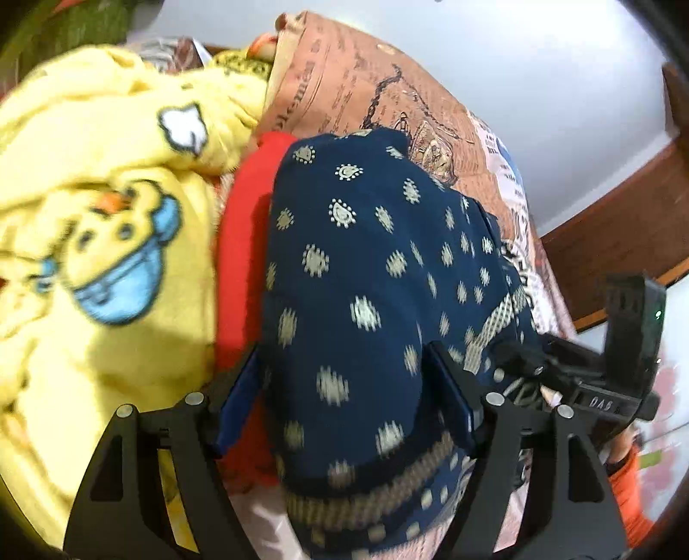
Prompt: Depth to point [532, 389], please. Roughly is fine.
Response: 15 cm

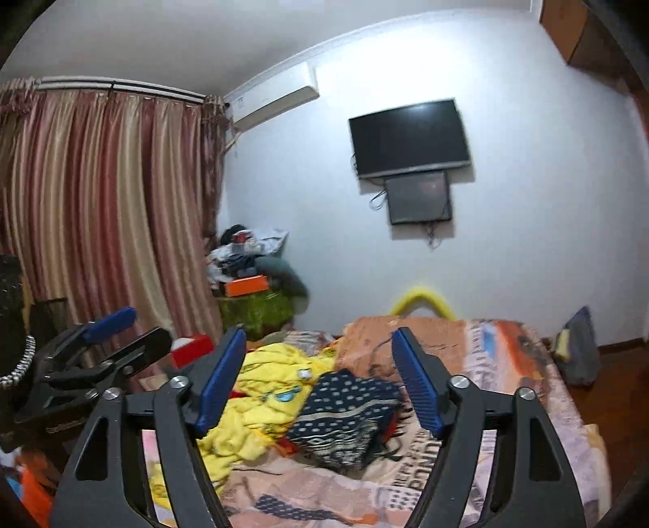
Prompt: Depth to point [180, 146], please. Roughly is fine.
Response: 171 cm

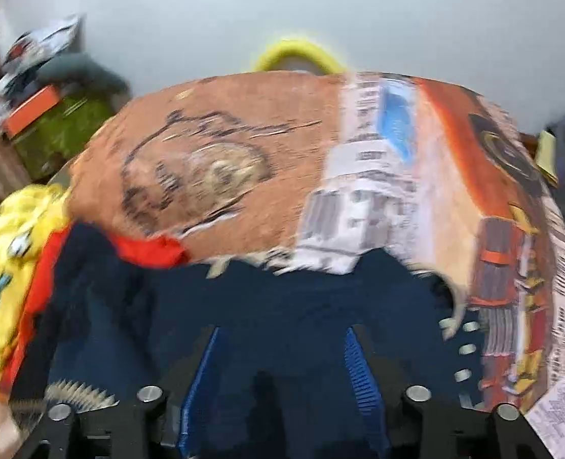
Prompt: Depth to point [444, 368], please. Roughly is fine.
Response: 16 cm

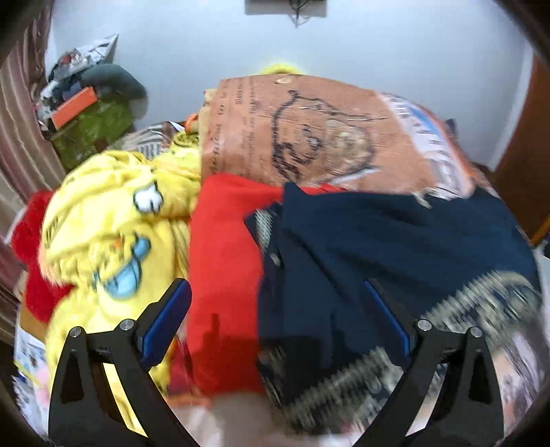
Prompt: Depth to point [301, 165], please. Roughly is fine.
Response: 34 cm

